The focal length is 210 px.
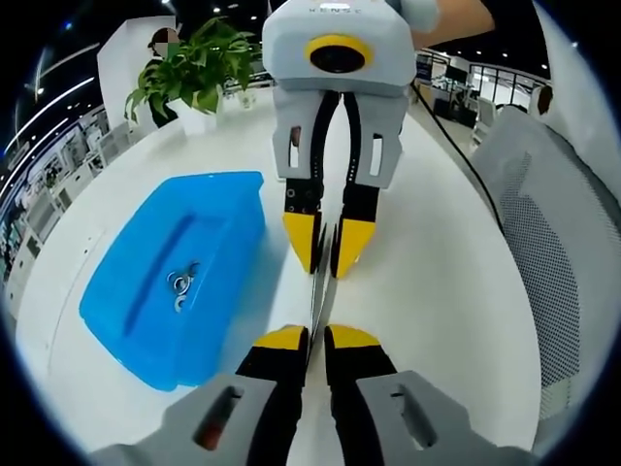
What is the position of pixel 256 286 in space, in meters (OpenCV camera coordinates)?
(-0.043, 0.040, 0.146)

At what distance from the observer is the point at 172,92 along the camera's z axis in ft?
0.979

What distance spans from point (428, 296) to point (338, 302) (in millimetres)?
69

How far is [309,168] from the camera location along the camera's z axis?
0.395ft

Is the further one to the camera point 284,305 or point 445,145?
point 445,145

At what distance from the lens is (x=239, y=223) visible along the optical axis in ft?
0.456

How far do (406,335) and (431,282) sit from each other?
5.0cm

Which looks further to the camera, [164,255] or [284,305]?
[164,255]

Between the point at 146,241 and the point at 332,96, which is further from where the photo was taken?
the point at 146,241

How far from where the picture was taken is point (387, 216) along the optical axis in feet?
0.634

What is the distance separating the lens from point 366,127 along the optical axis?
0.107m

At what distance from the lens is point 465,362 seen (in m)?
0.091

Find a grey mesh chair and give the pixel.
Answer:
(563, 252)

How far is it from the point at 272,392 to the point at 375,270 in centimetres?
12.1

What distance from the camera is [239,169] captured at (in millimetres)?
276

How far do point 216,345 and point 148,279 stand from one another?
0.344 ft

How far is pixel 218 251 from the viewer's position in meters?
0.113

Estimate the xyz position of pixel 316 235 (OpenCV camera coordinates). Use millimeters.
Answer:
(1, 1, 138)
